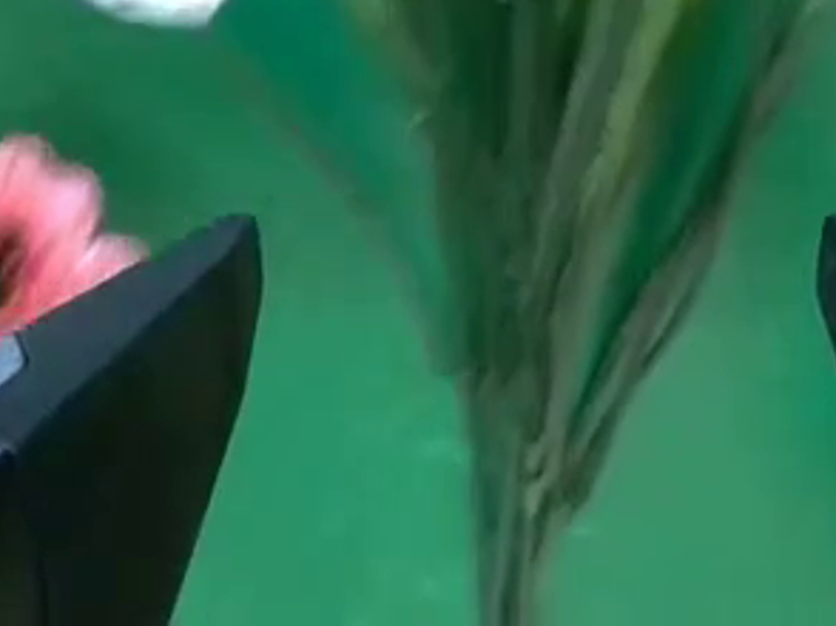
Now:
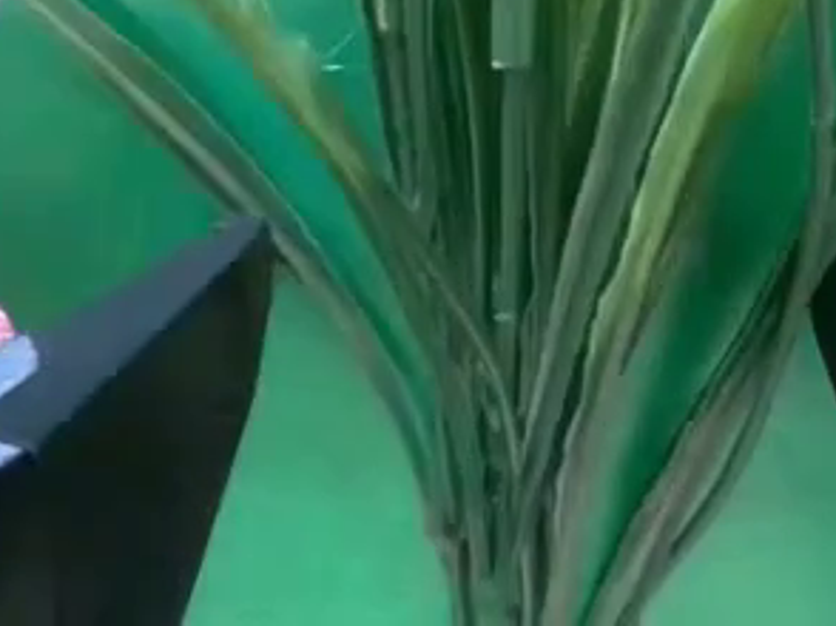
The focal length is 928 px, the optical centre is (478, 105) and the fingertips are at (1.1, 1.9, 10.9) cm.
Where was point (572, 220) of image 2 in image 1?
[565, 112]
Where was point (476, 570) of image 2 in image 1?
[486, 388]
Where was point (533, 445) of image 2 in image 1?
[536, 287]
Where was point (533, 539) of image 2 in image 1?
[536, 361]
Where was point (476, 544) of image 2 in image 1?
[489, 365]
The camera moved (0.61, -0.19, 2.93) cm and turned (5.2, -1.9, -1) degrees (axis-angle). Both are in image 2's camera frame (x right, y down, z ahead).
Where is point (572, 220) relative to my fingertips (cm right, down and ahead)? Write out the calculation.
In image 1: (565, 112)
Lens distortion: small
Without the rotation = (565, 112) rotated by (-5.2, 1.9, 1) degrees = (596, 199)
Disparity in x = 596 - 572 = 24 px
Pixels from centre = 596 - 478 = 118 px
Depth = (focal length * move right - pixels from centre * move ahead) / disparity = (928 * 0.61 - 118 * 2.93) / 24 = (566.08 - 345.74) / 24 = 220.34 / 24 = 9.2 cm
Right of the camera = (x - centre x) * depth / focal length = (572 - 478) * 9.2 / 928 = 0.9 cm
Down from the camera = (y - centre y) * depth / focal length = (220 - 105) * 9.2 / 928 = 1.1 cm
From the fingertips = (right, down, depth) - fingertips = (0.9, 1.1, 9.2) - (1.1, 1.9, 10.9) = (-0.2, -0.8, -1.7) cm
Would the fingertips close on that exact spot? maybe
